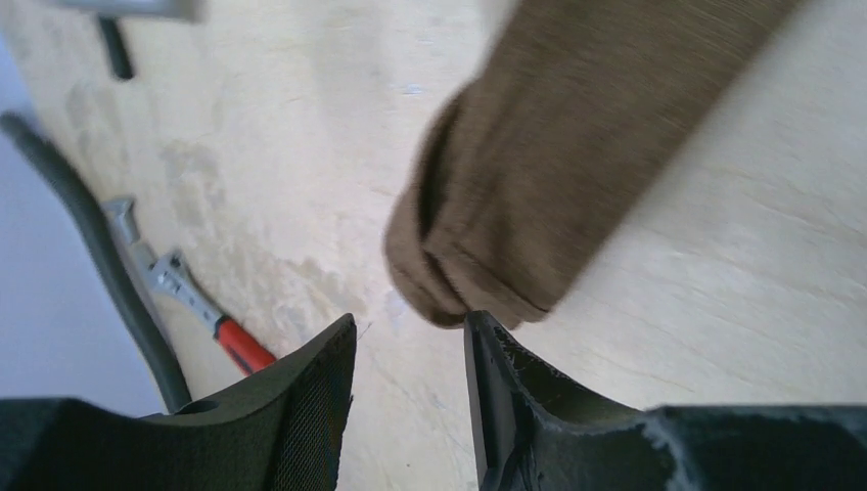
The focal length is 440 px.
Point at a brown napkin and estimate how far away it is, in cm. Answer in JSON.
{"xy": [558, 133], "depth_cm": 15.8}
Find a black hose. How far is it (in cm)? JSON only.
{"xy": [46, 161], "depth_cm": 43.9}
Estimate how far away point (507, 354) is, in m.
0.106
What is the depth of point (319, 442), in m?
0.095
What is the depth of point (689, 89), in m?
0.139
